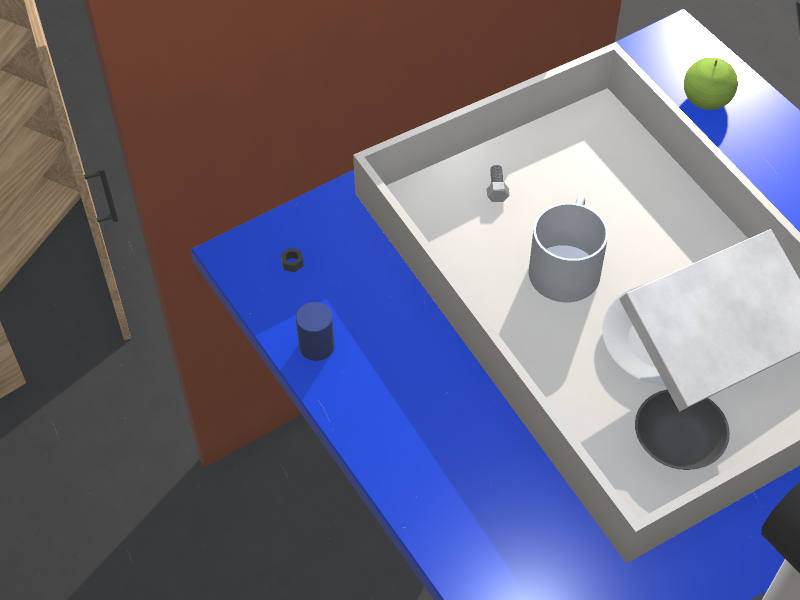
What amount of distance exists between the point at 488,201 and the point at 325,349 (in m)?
0.313

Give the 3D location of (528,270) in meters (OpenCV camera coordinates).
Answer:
(0.159, -0.036, 1.682)

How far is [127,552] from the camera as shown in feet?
7.523

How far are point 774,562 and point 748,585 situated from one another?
0.135 ft

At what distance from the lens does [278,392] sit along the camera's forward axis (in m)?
2.351

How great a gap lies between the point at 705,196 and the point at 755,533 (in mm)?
476

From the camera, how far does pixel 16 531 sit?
2317 millimetres

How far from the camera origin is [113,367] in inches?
98.93

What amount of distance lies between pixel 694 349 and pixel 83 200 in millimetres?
1114

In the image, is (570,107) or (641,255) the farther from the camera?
(570,107)

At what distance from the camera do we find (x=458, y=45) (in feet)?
6.429

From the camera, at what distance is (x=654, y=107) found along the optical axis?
1.779 m

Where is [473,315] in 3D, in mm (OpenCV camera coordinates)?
(84, 18, 1555)

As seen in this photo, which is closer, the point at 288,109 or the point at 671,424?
the point at 671,424

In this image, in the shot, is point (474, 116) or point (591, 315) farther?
point (474, 116)

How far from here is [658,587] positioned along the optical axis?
4.715 feet

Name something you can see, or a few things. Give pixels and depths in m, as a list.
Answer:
- nut [290,255]: 1.694 m
- mug [570,241]: 1.692 m

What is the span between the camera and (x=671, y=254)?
5.563ft
